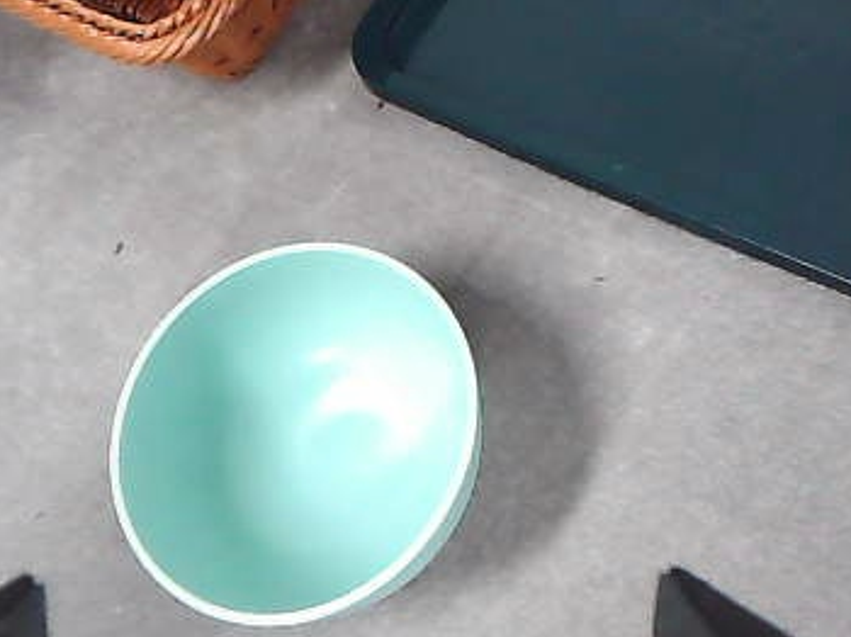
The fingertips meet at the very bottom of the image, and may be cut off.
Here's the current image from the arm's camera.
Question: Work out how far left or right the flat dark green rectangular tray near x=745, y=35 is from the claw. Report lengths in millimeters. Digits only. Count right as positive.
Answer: 137

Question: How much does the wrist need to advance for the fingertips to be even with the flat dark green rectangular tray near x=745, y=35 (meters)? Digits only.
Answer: 0.290

